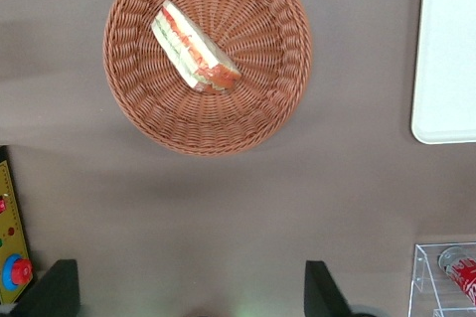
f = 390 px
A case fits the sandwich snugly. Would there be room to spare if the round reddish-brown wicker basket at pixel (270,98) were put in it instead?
no
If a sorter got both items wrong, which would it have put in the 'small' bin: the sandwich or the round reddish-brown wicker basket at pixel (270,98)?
the round reddish-brown wicker basket
